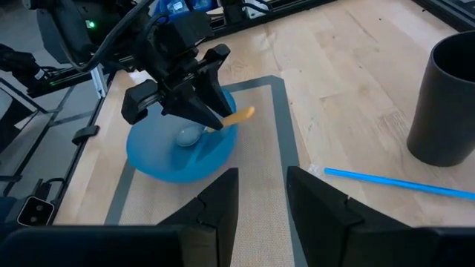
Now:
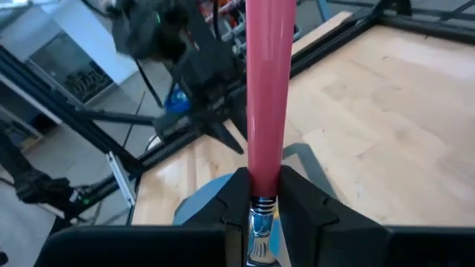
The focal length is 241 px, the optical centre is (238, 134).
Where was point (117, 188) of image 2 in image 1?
[90, 78]
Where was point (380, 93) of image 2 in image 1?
[362, 50]
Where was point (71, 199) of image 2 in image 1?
[37, 77]
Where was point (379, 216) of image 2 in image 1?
[320, 150]
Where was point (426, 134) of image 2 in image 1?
[382, 94]
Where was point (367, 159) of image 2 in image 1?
[327, 102]
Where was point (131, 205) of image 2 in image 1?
[101, 96]
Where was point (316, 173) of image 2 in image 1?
[281, 105]
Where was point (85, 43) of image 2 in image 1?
out of view
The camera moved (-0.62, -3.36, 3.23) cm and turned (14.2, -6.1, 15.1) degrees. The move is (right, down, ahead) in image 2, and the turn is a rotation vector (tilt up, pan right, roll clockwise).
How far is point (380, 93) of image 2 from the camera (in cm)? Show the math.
In image 1: (362, 50)
Lens distortion: small
With the camera's turn undone = (362, 50) rotated by (-14.2, 6.1, -15.1) degrees = (367, 78)
Disparity in y = 78 - 93 = -15 px
Pixels from centre = 78 - 134 = -56 px
Depth = (focal length * move down - pixels from centre * move ahead) / disparity = (241 * (-3.36) - (-56) * 3.23) / (-15) = (-809.76 - (-180.88)) / (-15) = -628.88 / (-15) = 41.9 cm
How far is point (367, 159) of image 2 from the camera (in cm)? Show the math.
In image 1: (327, 102)
Lens distortion: small
With the camera's turn undone = (327, 102) rotated by (-14.2, 6.1, -15.1) degrees = (352, 135)
Disparity in y = 135 - 159 = -24 px
Pixels from centre = 135 - 134 = 1 px
Depth = (focal length * move down - pixels from centre * move ahead) / disparity = (241 * (-3.36) - 1 * 3.23) / (-24) = (-809.76 - 3.23) / (-24) = -812.99 / (-24) = 33.9 cm
